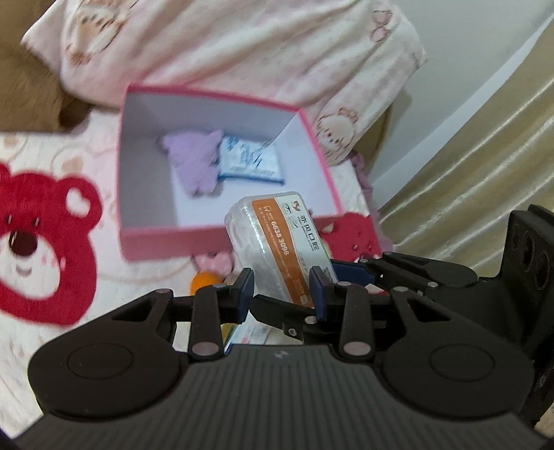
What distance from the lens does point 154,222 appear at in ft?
1.042

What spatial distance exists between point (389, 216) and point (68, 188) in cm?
82.7

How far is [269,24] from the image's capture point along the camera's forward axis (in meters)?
0.311

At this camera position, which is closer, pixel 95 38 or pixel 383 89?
pixel 95 38

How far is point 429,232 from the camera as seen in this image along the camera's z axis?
73.4cm

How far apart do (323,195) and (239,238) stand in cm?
24.0

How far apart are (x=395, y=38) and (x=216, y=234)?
46.2 cm

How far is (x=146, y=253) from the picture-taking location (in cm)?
25.6

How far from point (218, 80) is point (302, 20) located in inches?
6.45

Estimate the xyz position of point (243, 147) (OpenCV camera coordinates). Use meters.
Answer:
(-0.061, -0.114, 0.424)

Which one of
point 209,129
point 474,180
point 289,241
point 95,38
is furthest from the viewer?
point 474,180

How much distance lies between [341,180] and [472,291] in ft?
1.456

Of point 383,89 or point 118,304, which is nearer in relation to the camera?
point 118,304

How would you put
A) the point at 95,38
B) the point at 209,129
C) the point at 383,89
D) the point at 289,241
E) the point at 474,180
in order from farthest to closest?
the point at 474,180 > the point at 383,89 > the point at 209,129 > the point at 95,38 > the point at 289,241

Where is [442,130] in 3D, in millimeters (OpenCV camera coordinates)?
(625, -327, 818)

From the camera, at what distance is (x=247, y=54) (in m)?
0.339

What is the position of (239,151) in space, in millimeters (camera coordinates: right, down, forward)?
(-66, -105, 418)

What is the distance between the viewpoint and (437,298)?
5.11 inches

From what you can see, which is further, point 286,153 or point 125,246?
point 286,153

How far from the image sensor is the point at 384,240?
1.772 ft

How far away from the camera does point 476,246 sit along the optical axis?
0.590 m

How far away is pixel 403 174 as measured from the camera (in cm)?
97.1

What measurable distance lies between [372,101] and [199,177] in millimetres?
361
